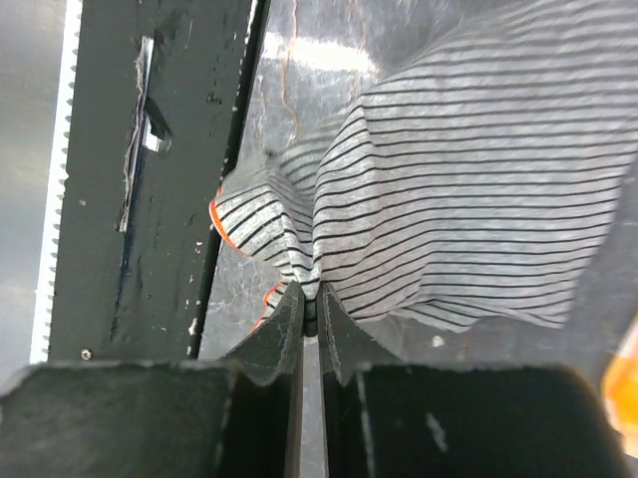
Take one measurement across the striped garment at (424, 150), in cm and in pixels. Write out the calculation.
Physical span ≈ 14.4 cm
Edges: (424, 51), (424, 323)
Span in pixels = 323 - 51 = 272 px
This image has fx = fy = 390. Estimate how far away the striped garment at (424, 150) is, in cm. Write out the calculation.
Depth = focal length × physical span / span in pixels = 390 × 14.4 / 272 = 20.6 cm
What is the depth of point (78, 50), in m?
0.253
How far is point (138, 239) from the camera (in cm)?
26.7
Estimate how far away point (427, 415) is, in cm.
3.2
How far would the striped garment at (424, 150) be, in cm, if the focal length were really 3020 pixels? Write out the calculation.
Depth = focal length × physical span / span in pixels = 3020 × 14.4 / 272 = 159.9 cm
